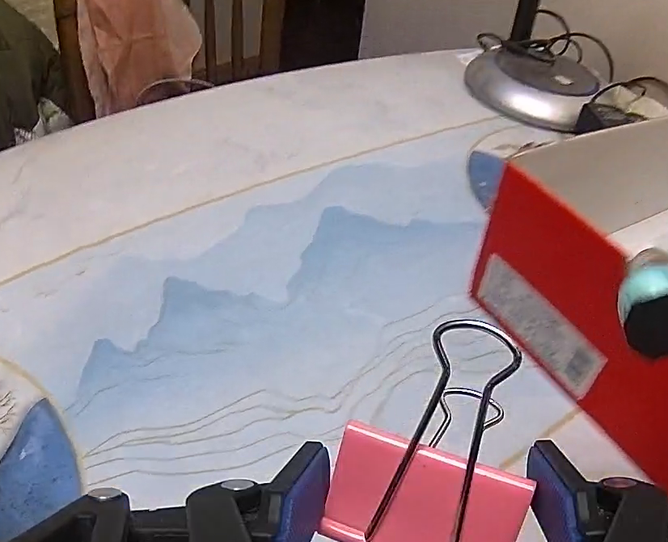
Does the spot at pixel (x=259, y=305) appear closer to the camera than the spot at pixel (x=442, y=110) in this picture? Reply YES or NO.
YES
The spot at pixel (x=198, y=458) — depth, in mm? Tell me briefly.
Around 300 millimeters.
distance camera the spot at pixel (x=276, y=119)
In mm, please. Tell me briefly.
Close to 557 millimeters.
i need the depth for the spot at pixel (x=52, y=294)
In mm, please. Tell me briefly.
Somewhere near 379 millimeters.
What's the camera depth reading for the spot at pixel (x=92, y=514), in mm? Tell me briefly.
About 89 millimeters.
